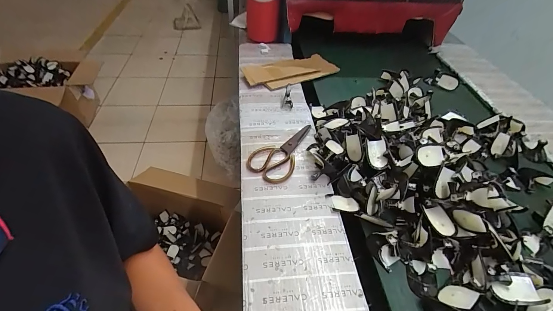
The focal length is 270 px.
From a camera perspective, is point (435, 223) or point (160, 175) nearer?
point (435, 223)

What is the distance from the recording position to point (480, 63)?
112.9 cm

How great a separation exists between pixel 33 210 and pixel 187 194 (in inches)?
41.71

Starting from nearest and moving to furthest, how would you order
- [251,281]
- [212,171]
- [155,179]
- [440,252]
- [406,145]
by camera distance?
[251,281], [440,252], [406,145], [155,179], [212,171]

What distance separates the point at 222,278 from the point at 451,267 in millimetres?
838

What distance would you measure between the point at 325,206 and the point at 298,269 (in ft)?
0.479

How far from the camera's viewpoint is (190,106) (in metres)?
2.329

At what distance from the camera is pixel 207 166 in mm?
1893

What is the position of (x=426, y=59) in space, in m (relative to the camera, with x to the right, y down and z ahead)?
(0.644, -0.410, 1.168)

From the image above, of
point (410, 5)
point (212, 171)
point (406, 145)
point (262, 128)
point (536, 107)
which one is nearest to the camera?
point (406, 145)

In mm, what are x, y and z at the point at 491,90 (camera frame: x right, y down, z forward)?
(745, -226, 943)

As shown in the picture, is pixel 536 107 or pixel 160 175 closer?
pixel 536 107

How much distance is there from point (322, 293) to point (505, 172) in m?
0.537

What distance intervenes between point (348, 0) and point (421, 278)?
966 millimetres

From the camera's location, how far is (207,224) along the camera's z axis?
4.423 feet

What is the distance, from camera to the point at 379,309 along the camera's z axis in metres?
0.518

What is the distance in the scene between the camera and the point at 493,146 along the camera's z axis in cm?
73.2

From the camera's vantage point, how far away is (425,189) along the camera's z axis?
1.853 feet

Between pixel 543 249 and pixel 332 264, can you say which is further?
pixel 543 249

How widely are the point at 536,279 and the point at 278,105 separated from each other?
0.647m

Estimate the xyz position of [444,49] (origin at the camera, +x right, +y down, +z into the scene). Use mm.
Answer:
(717, -454, 1161)

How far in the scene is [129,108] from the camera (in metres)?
2.508

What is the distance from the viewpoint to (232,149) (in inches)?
62.05
